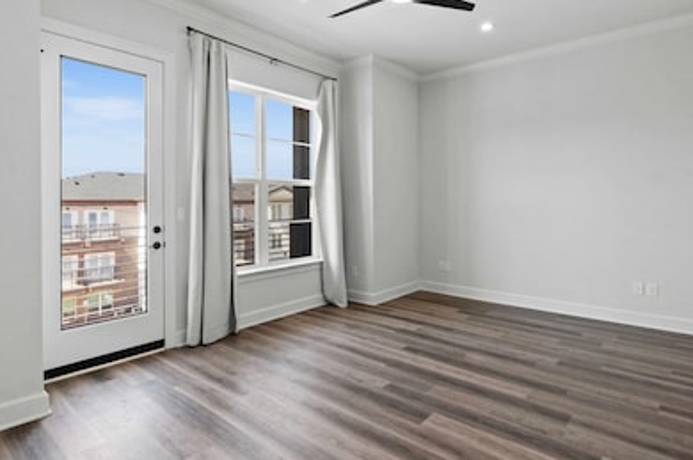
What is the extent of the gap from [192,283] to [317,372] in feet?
4.29

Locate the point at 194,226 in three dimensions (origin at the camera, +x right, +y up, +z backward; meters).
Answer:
(-1.32, 0.06, -3.71)

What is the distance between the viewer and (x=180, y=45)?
3.53 m

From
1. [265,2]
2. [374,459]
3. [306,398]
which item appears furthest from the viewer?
[265,2]

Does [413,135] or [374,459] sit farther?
[413,135]

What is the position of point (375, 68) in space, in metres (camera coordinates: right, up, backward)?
(0.34, 1.97, -5.05)

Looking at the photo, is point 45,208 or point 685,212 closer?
point 45,208

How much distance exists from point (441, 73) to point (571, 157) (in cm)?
192

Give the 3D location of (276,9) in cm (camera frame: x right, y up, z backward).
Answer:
(-64, 201, -368)

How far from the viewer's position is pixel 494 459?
230 centimetres

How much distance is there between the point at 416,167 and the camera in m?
5.92

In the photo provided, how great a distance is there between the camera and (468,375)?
3.30m

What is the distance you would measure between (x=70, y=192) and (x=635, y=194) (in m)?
5.07

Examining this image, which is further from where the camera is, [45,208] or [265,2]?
[265,2]

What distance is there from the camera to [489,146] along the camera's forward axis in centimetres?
534

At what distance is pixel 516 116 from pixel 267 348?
3.79 metres

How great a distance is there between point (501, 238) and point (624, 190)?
4.44ft

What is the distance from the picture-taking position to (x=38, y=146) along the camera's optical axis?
2.39 metres

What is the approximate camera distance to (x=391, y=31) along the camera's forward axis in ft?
13.9

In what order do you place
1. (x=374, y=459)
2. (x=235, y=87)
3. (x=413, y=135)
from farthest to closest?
(x=413, y=135), (x=235, y=87), (x=374, y=459)

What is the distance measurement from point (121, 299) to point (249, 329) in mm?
1304

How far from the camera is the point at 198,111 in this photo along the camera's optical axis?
3.64m

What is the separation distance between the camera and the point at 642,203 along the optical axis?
4448 mm
